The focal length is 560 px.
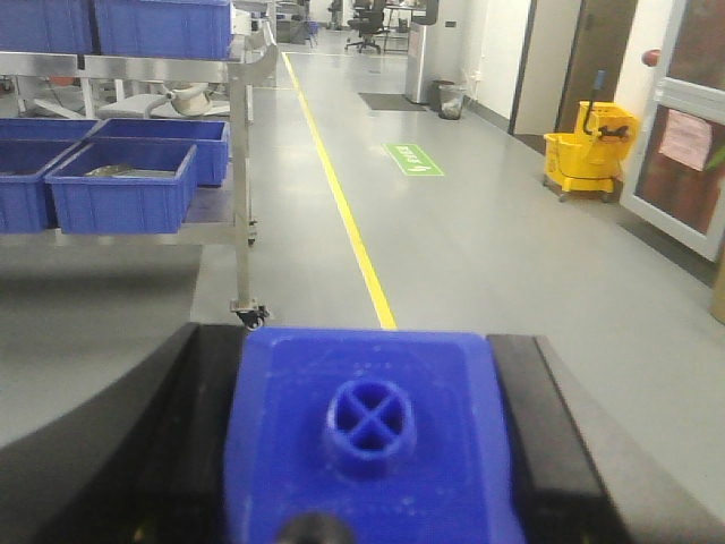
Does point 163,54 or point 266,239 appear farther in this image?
point 266,239

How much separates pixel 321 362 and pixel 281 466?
1.7cm

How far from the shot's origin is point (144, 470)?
0.254 feet

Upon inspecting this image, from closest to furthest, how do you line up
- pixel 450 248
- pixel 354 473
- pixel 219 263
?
pixel 354 473
pixel 219 263
pixel 450 248

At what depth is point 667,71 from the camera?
9.081ft

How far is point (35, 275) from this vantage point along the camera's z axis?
2158mm

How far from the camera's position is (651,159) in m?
2.912

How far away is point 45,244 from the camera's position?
159.5 centimetres

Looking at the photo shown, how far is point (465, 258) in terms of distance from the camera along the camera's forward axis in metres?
2.422

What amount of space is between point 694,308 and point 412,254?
1129 millimetres

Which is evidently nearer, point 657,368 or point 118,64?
point 118,64

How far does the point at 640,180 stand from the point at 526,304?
1367 millimetres

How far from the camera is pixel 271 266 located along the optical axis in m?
2.319

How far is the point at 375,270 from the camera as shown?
2269 millimetres

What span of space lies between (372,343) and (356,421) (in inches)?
0.54

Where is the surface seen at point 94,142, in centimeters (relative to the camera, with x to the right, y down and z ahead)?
(-78.3, -32.2, 175.1)

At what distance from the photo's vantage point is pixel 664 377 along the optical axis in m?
1.758

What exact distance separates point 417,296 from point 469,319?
0.223 meters

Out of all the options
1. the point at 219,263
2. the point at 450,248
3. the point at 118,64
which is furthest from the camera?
the point at 450,248

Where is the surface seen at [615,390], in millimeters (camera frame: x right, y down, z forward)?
(817, 441, 1724)

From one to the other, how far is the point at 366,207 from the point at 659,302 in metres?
1.397

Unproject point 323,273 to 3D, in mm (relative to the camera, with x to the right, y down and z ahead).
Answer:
(-96, 108, 2194)

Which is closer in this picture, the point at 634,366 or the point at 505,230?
the point at 634,366
